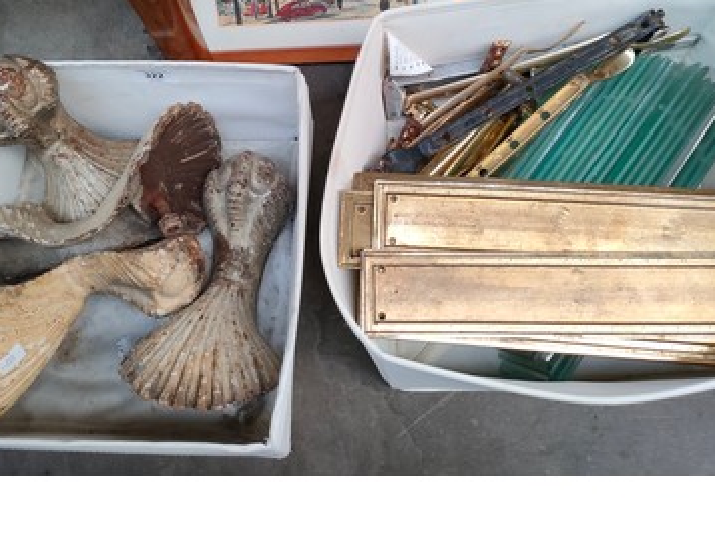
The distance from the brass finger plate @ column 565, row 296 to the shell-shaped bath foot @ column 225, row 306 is 10.2 inches.
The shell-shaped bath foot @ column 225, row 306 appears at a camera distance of 39.5 inches.
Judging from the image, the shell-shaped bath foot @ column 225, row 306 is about 7.8 inches long.
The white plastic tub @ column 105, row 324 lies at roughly 42.1 inches from the camera.
